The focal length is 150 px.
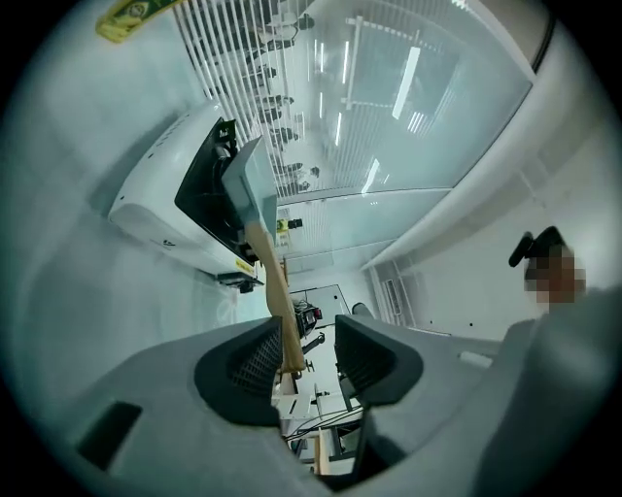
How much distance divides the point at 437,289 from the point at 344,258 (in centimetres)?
190.2

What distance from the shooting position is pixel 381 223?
1.366 meters

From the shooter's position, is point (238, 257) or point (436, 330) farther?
point (436, 330)

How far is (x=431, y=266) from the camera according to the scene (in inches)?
90.57

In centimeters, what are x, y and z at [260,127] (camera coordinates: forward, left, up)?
(43.3, 19.0, 43.2)

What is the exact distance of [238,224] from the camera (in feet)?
0.749

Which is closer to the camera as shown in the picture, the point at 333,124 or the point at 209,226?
the point at 209,226

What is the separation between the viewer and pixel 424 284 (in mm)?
2530

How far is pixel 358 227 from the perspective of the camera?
135.5 cm

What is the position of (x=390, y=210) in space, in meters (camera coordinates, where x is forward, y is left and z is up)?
(1.132, -0.644, 0.300)

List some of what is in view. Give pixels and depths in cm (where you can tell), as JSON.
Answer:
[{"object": "pan", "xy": [247, 189], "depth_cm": 15.0}, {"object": "handle", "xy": [277, 300]}]

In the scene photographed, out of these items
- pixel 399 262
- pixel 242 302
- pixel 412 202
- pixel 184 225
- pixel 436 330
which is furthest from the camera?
pixel 399 262

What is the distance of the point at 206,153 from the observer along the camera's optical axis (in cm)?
14.9

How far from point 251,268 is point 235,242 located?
0.211 ft

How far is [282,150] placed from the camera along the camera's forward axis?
549 mm

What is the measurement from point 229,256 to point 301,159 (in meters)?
0.585

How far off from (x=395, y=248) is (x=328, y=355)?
2918mm

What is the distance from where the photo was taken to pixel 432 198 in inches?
40.98
